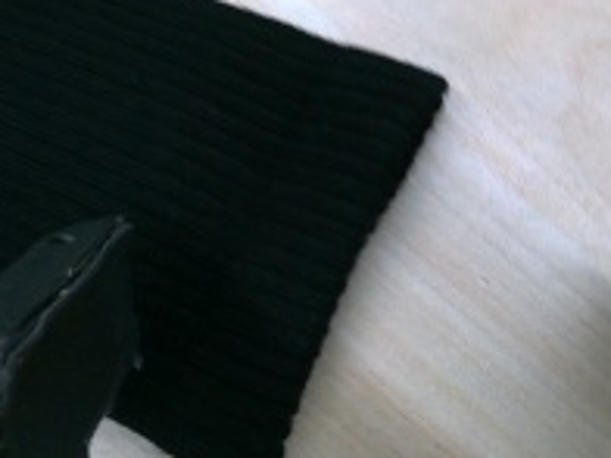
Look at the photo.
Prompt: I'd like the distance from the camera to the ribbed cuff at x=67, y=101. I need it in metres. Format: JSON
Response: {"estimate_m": 0.114}

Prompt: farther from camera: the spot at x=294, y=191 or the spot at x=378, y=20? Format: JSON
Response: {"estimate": "spot at x=378, y=20"}

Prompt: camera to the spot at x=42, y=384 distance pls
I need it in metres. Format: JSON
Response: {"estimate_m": 0.069}

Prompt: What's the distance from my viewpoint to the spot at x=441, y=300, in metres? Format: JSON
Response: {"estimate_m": 0.114}

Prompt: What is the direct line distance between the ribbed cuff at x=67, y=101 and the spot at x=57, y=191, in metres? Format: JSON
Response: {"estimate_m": 0.017}

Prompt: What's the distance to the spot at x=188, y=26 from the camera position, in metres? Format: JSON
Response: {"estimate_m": 0.117}

